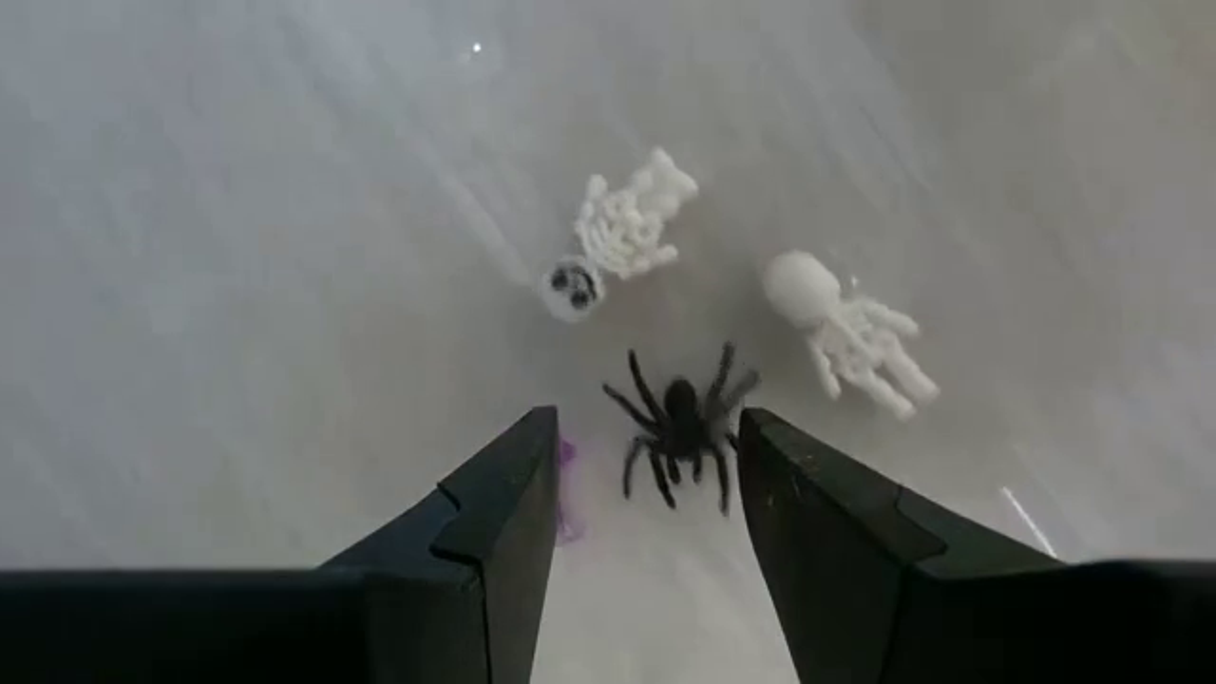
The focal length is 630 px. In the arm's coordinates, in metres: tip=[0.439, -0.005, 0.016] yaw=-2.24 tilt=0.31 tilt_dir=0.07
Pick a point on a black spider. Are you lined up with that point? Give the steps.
Black spider: at (679, 436)
Going straight down, the gripper lands at: (677, 421)
Offset right in the picture ≈ 0.000 m
Offset up in the picture ≈ -0.004 m
Picture right, in the arm's axes = (cos(yaw), sin(yaw)) = (cos(-2.24), sin(-2.24)) = (-0.620, -0.784)
Picture up, in the arm's axes = (-sin(yaw), cos(yaw)) = (0.784, -0.620)
Move = offset right × picture right + offset up × picture up = 0.000 × (-0.620, -0.784) + (-0.004) × (0.784, -0.620) = (-0.003, 0.002) m
New position = tip + move = (0.439, -0.005) + (-0.003, 0.002) = (0.436, -0.003) m
Length of the move = √((-0.003)² + 0.002²) = 0.004 m
Lined up (within 0.02 m)? 0.004 < 0.02, so yes
